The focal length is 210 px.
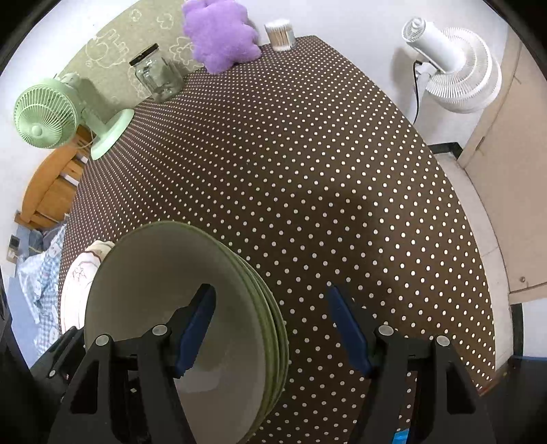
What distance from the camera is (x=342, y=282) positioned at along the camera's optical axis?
6.25 inches

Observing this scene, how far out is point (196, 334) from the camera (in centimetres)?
8.2

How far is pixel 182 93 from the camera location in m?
0.352

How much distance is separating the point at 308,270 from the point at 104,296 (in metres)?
0.159

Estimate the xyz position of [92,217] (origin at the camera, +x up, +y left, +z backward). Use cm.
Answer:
(3.2, 34.3, -29.3)

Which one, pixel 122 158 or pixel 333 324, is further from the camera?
pixel 122 158

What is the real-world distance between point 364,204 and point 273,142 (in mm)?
124

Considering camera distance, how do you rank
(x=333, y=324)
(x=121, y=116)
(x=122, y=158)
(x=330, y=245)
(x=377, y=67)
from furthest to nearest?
(x=377, y=67) > (x=121, y=116) > (x=122, y=158) > (x=330, y=245) > (x=333, y=324)

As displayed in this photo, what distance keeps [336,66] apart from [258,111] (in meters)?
0.173

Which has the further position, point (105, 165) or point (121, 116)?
point (121, 116)

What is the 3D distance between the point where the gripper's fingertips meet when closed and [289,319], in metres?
0.047

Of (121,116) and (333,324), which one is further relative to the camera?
(121,116)

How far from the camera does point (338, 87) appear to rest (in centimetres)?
24.0

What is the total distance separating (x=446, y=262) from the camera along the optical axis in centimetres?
13.7

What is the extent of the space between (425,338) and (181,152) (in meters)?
0.355

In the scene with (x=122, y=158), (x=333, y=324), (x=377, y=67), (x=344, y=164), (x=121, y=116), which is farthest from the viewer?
(x=377, y=67)

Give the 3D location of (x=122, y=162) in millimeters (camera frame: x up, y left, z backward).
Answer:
(140, 290, -319)

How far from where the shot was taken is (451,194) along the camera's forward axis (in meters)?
0.153

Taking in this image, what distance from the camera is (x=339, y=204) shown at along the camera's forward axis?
18.1cm

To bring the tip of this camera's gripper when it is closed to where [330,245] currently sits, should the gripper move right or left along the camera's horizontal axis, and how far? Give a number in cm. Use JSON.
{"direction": "right", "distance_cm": 4.7}

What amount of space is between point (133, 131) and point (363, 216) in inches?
18.84

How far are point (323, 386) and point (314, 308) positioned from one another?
0.222ft

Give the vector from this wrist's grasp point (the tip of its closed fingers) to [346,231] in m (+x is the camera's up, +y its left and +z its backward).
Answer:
(0.038, -0.062, -0.042)

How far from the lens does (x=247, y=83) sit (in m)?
0.293

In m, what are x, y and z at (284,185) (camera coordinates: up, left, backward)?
(0.047, -0.012, -0.202)

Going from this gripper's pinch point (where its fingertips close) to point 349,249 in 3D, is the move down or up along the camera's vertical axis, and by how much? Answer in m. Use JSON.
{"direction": "up", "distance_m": 0.024}

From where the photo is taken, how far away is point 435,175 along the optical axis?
163 millimetres
